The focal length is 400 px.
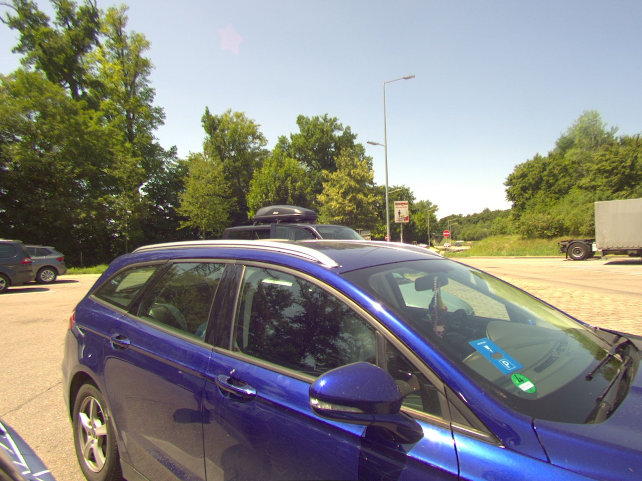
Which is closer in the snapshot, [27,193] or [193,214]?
[27,193]

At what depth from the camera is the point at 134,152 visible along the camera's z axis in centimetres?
3515

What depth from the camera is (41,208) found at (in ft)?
78.3

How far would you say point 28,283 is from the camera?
1350 centimetres

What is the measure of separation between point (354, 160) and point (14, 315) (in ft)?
64.2

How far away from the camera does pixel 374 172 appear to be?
79.4ft

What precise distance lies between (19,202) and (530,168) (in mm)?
48938

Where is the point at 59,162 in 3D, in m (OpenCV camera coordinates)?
(-16.73, -4.87, 25.84)

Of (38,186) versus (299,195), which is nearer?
(38,186)

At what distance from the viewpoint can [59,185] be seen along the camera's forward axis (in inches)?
1094

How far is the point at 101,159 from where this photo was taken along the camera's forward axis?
3034 cm

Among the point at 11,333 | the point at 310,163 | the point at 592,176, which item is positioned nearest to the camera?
the point at 11,333

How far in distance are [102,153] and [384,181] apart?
789 inches

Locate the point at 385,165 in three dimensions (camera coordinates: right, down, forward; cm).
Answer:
(441, -497, 2713)

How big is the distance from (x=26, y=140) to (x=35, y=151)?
0.84 m

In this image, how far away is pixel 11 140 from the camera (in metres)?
26.9

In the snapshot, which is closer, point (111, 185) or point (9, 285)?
point (9, 285)

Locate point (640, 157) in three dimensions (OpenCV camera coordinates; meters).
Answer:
(27.64, -6.98, 34.19)

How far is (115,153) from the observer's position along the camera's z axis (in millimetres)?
30080

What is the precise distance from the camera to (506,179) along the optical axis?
49.4m

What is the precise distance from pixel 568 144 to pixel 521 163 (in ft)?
17.7

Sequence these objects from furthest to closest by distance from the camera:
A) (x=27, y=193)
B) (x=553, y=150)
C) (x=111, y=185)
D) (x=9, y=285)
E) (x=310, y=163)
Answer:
(x=310, y=163), (x=553, y=150), (x=111, y=185), (x=27, y=193), (x=9, y=285)

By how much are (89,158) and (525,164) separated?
46772 millimetres
